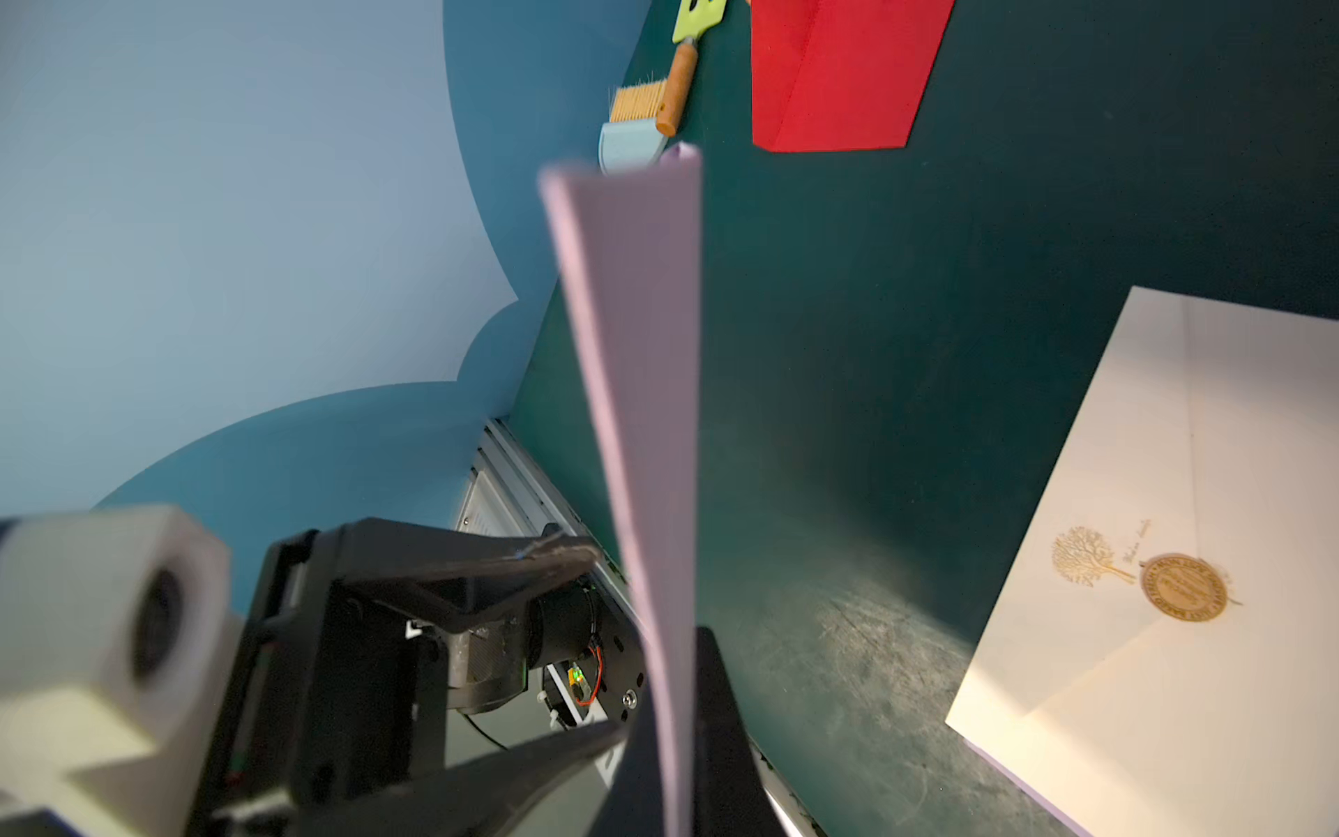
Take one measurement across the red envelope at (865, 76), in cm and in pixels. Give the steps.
Real size ~ 13.8 cm
Opposite edges: (752, 76), (928, 76)
Size in pixels = 928 - 752 = 176 px
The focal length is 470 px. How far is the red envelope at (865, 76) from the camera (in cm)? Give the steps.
Depth = focal length * real size / size in pixels = 470 * 13.8 / 176 = 36.9 cm
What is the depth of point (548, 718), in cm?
47.3
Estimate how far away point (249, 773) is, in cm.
11.1
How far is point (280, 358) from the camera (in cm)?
49.6
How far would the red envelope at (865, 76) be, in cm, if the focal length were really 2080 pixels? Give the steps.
Depth = focal length * real size / size in pixels = 2080 * 13.8 / 176 = 163.1 cm
